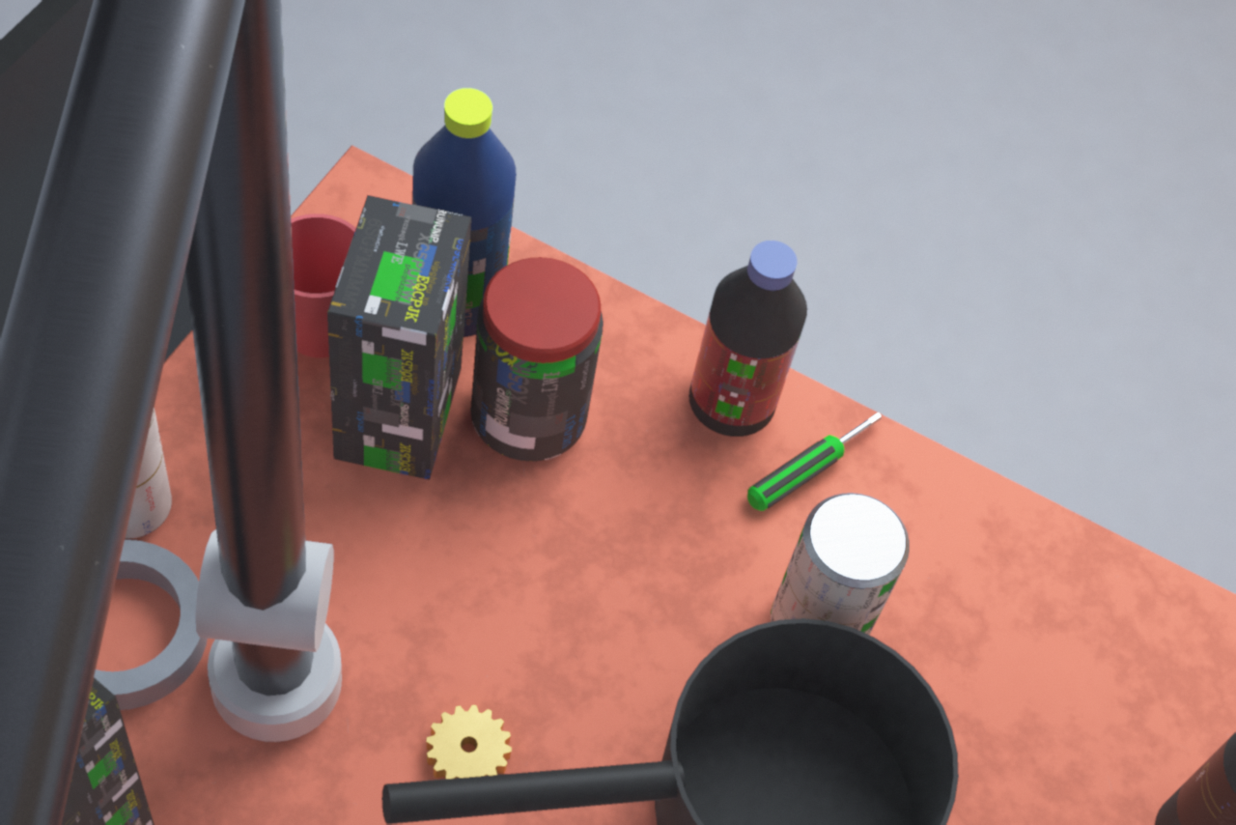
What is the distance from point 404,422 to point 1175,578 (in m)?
0.54

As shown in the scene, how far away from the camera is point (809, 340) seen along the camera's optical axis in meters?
2.17

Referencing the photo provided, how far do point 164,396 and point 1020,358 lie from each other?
121.8 cm

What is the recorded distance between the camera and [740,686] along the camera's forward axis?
1.18 meters

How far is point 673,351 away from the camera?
1.33 metres

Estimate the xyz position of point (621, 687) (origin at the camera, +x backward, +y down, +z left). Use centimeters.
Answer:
(-118.8, 17.6, -0.2)

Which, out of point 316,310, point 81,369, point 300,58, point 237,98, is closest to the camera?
point 81,369

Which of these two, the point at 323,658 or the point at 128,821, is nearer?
the point at 128,821

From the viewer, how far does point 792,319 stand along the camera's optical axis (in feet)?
3.94

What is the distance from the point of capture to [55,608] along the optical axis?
0.49 metres

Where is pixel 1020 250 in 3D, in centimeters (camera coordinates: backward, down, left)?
(-228.2, -20.0, -49.6)

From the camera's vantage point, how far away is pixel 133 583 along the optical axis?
1.19 m

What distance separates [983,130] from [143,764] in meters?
1.58

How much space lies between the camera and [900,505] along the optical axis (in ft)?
4.21

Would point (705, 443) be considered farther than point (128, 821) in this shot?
Yes

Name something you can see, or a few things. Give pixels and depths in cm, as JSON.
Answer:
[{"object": "can", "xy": [844, 563], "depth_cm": 111.4}, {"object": "bottle", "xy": [748, 343], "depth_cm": 120.3}]

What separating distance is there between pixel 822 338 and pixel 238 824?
3.974ft

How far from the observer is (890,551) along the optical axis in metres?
1.12
